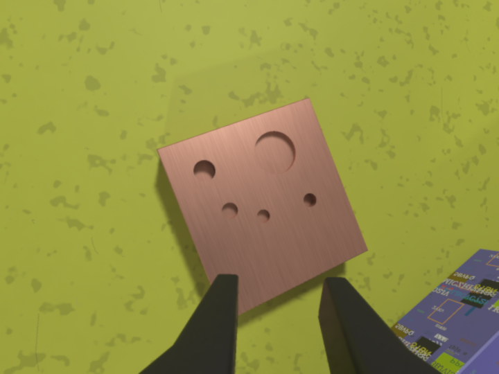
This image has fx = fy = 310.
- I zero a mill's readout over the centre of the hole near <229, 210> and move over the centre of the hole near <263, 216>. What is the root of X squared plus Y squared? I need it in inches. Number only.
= 0.7
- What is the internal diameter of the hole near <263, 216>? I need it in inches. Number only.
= 0.3
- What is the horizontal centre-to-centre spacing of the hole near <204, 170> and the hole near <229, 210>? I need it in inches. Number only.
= 0.9
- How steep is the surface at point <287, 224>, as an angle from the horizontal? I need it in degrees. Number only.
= 0
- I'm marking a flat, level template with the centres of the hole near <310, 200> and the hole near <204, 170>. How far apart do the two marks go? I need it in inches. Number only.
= 2.3
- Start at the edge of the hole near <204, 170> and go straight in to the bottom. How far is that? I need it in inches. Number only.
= 0.3
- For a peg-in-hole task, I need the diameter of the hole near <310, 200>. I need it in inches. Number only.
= 0.3
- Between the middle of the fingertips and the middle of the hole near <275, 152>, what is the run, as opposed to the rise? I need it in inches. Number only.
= 2.3
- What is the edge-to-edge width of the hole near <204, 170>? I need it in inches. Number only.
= 0.4
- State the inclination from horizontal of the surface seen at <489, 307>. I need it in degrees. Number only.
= 90
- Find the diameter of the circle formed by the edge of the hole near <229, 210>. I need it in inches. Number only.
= 0.3
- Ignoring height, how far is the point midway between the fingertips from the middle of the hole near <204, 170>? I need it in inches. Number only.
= 1.9
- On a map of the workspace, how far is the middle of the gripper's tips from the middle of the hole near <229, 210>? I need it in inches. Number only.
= 1.0
